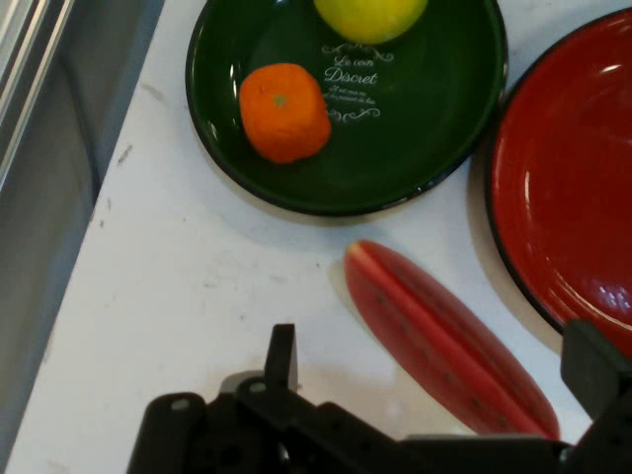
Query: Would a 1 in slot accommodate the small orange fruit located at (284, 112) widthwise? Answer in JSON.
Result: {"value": false}
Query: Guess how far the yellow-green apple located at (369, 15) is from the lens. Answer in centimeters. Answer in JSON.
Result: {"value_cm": 39.3}
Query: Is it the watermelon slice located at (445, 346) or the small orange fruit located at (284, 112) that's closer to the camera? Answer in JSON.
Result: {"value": "watermelon slice"}
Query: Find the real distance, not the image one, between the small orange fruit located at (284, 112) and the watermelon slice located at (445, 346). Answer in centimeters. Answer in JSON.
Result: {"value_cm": 18.2}
